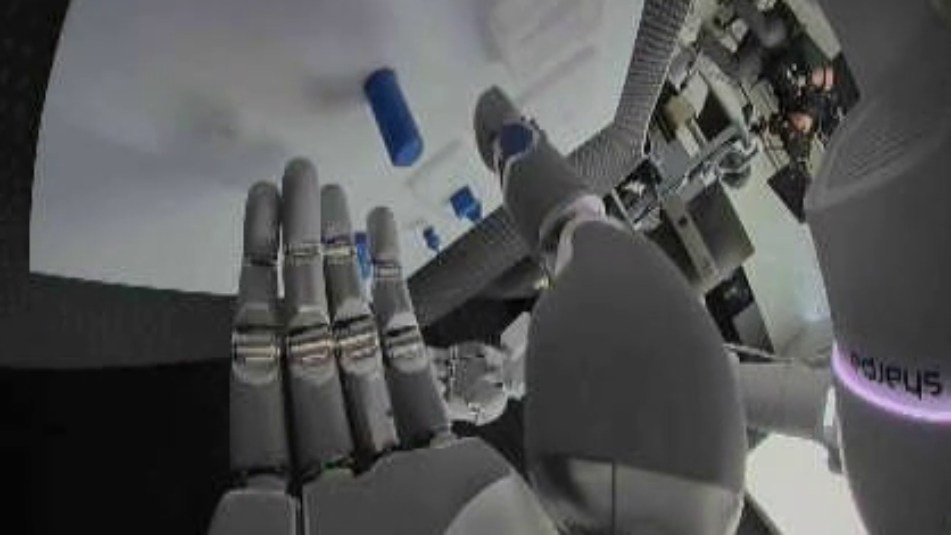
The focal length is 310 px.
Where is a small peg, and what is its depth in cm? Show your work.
Pixel: (392, 114)
Endpoints: (375, 70), (411, 164)
Apparent span = √((411 − 375)² + (164 − 70)²) = 101 px
True span ≈ 4.3 cm
Distance = focal length × true span ÷ apparent span = 310 × 4.3 ÷ 101 = 13.2 cm
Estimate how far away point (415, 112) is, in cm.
17.9
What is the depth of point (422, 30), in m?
0.135
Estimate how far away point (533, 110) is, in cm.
23.2
